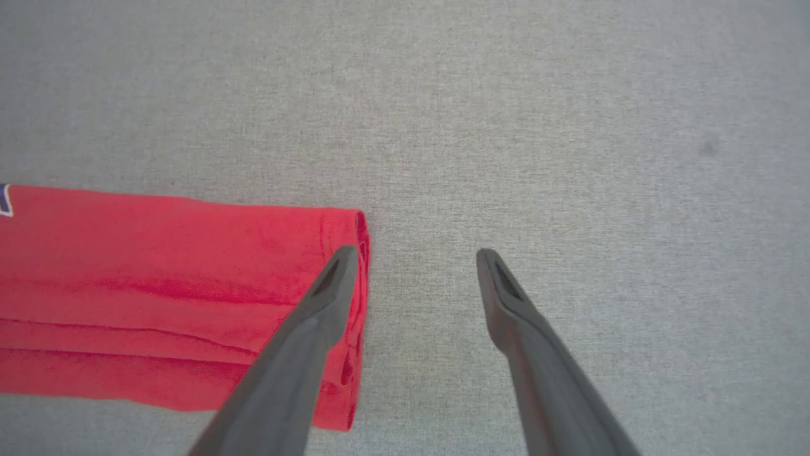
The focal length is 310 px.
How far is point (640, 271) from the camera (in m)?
0.172
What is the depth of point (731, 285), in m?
0.170
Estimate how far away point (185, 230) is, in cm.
16.3
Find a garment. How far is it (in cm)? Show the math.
Position in the image: (155, 282)
Opposite edges: (171, 408), (186, 199)
Span in pixels = sqrt((186 - 171)**2 + (408 - 199)**2) = 210 px
Actual span ~ 11.4 cm
Depth = focal length * actual span / span in pixels = 310 * 11.4 / 210 = 16.8 cm
